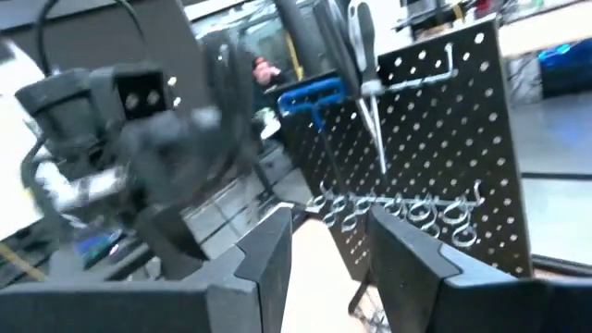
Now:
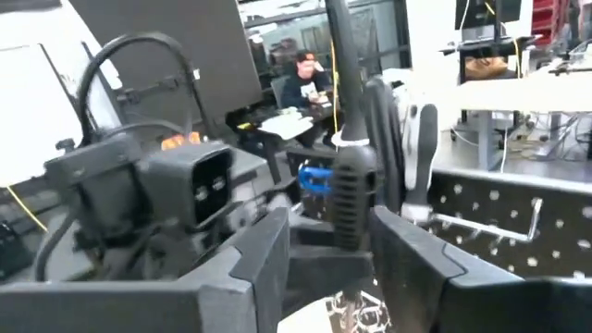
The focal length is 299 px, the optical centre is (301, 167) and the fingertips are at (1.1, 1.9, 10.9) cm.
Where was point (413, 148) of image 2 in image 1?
[358, 38]
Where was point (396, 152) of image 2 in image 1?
[347, 47]
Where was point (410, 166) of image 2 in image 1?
[359, 53]
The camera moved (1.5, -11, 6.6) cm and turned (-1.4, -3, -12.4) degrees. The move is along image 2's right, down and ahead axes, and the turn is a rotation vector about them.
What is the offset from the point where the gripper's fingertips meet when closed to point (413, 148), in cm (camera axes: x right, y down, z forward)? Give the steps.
In image 1: (358, 38)
Lens distortion: small
With the camera's turn undone = (358, 38) rotated by (1.4, 3, 12.4) degrees = (403, 45)
Disparity in y = 45 − 148 = -103 px
Pixels from centre = 45 − 167 = -122 px
Depth = (focal length × move down − pixels from centre × move ahead) ÷ disparity = (299 × (-11) − (-122) × 6.6) ÷ (-103) = (-3289 − (-805.2)) ÷ (-103) = -2483.8 ÷ (-103) = 24.1 cm
Right of the camera = (x − centre x) × depth ÷ focal length = (413 − 301) × 24.1 ÷ 299 = 9.0 cm
Down from the camera = (y − centre y) × depth ÷ focal length = (148 − 167) × 24.1 ÷ 299 = -1.5 cm
Offset = (right, down, depth) − fingertips = (9.0, -1.5, 24.1) − (1.1, 1.9, 10.9) = (7.9, -3.4, 13.2) cm
Between the fingers? no
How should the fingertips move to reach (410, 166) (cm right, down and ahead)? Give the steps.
In image 1: (359, 53)
Lens distortion: small
With the camera's turn undone = (359, 53) rotated by (1.4, 3, 12.4) degrees = (401, 60)
Disparity in y = 60 − 166 = -106 px
Pixels from centre = 60 − 167 = -107 px
Depth = (focal length × move down − pixels from centre × move ahead) ÷ disparity = (299 × (-11) − (-107) × 6.6) ÷ (-106) = (-3289 − (-706.2)) ÷ (-106) = -2582.8 ÷ (-106) = 24.4 cm
Right of the camera = (x − centre x) × depth ÷ focal length = (410 − 301) × 24.4 ÷ 299 = 8.9 cm
Down from the camera = (y − centre y) × depth ÷ focal length = (166 − 167) × 24.4 ÷ 299 = -0.1 cm
Offset = (right, down, depth) − fingertips = (8.9, -0.1, 24.4) − (1.1, 1.9, 10.9) = (7.8, -2.0, 13.5) cm
Between the fingers? no
